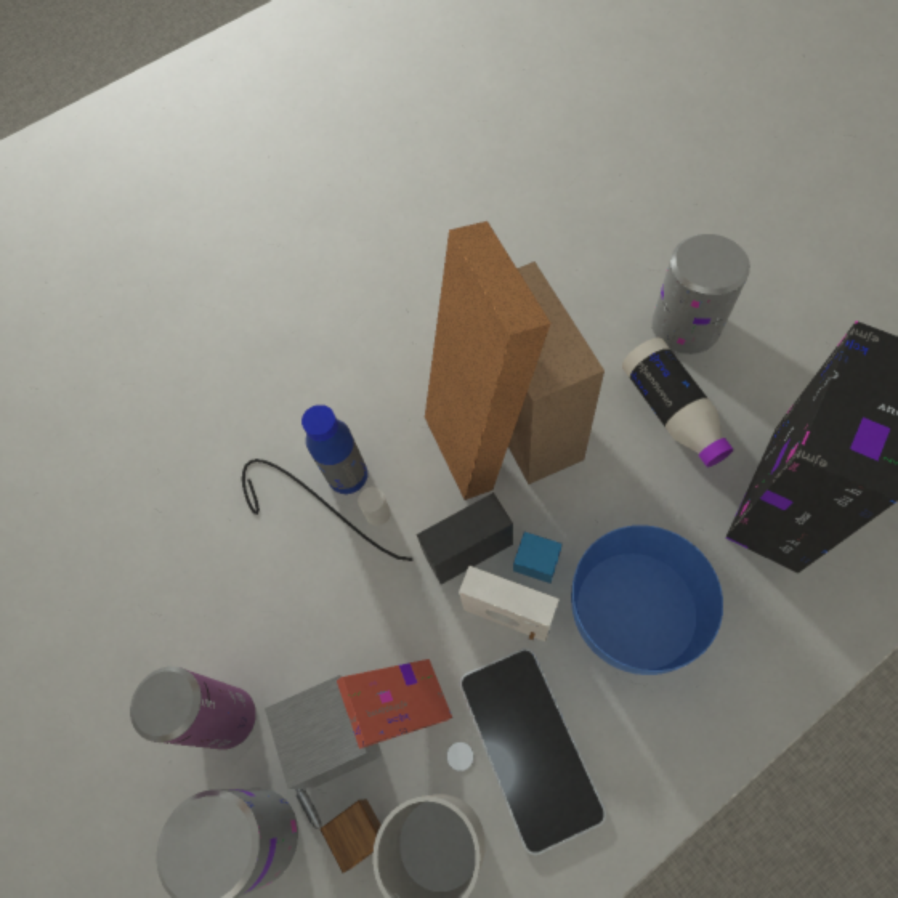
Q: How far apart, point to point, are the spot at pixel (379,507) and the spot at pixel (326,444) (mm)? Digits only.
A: 83
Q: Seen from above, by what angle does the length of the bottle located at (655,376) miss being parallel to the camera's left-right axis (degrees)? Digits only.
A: 64
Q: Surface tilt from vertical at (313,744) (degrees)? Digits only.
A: 90
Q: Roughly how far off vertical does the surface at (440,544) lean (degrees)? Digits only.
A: 90
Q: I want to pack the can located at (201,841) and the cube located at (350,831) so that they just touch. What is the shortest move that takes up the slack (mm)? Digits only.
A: 26
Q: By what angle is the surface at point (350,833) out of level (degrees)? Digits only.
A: 0
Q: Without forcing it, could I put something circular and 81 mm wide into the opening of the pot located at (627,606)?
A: yep
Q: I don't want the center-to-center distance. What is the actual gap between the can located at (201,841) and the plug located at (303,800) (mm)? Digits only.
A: 7
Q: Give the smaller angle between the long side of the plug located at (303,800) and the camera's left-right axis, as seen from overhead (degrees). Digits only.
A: 55
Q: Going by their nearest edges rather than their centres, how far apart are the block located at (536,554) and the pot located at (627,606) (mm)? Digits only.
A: 20
